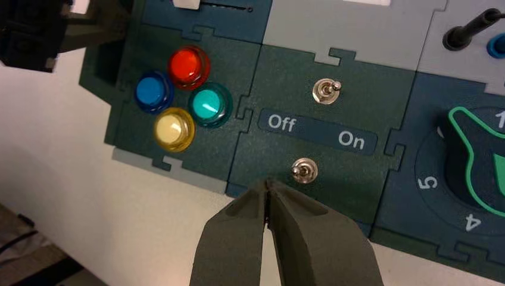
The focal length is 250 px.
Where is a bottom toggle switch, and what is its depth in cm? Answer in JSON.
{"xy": [304, 170], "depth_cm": 16.9}
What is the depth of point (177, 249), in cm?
28.6
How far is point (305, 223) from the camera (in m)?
0.08
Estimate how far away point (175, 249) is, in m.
0.29
